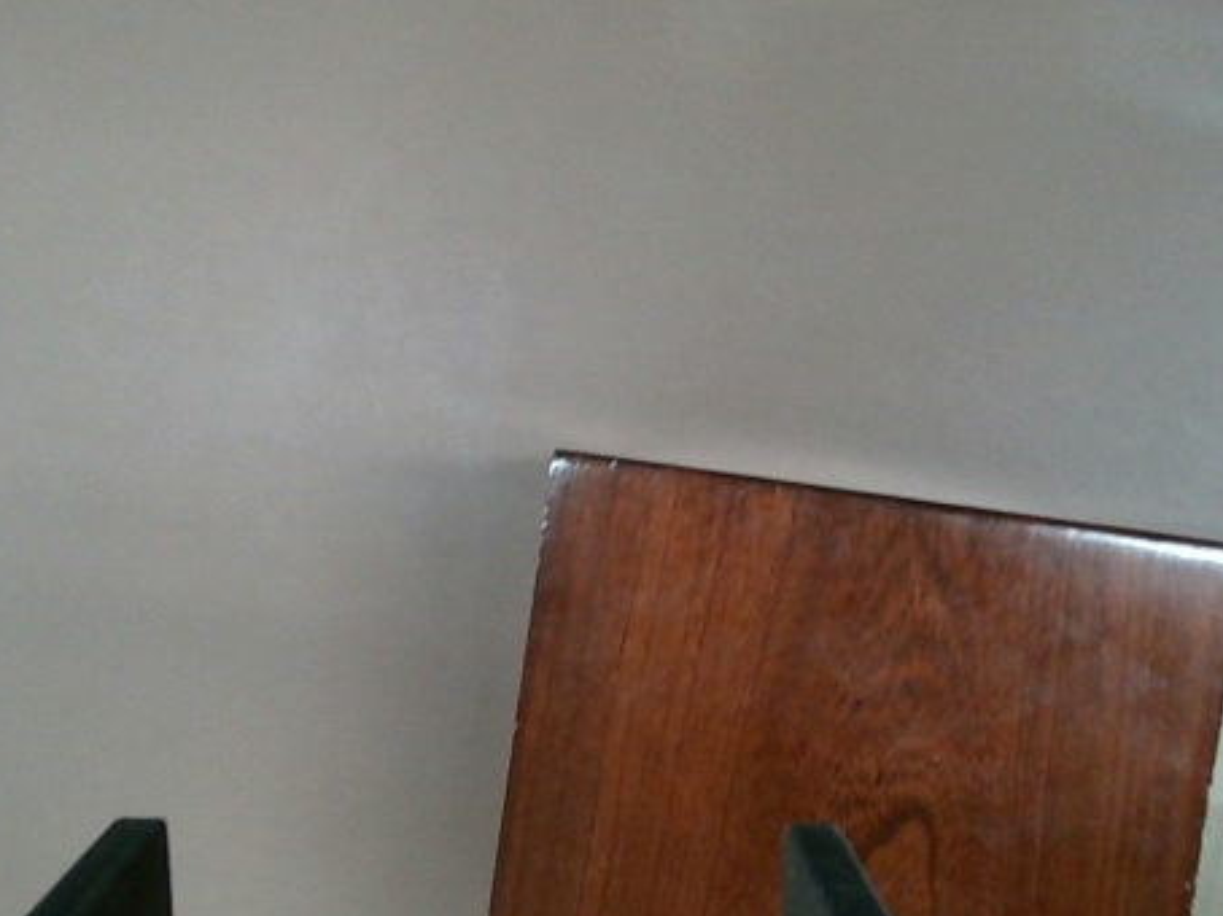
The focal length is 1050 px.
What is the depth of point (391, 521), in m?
0.654
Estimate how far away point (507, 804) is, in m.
0.424
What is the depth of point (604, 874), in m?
0.415
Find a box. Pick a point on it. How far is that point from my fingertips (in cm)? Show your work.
Where the fingertips would meet: pixel (476, 878), depth ≈ 16.4 cm
Box: pixel (855, 796), depth ≈ 39.7 cm
Ahead = object depth − fingertip depth = 39.7 − 16.4 = 23.3 cm
Right of the fingertips ≈ 13.0 cm
Down from the fingertips ≈ 5.7 cm
Total distance = √(ahead² + right² + down²) = √(23.3² + 13.0² + 5.7²) = 27.3 cm
